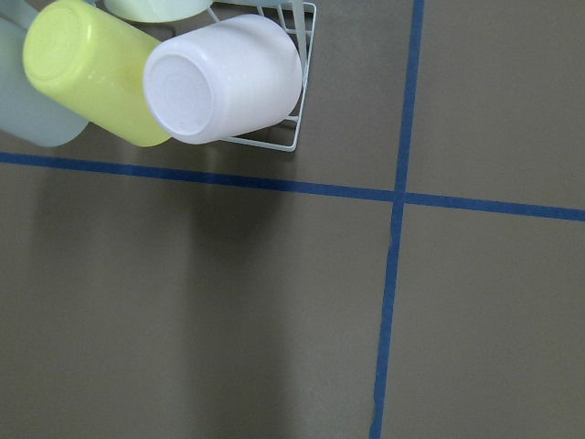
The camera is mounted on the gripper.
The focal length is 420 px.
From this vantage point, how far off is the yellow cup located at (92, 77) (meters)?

0.234 m

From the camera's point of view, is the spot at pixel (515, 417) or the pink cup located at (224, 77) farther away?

The spot at pixel (515, 417)

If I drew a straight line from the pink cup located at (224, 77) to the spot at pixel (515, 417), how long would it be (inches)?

14.4 in

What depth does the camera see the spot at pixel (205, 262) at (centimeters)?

38.2 cm

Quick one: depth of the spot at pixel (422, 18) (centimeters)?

38.1 cm

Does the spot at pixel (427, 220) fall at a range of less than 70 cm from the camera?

Yes

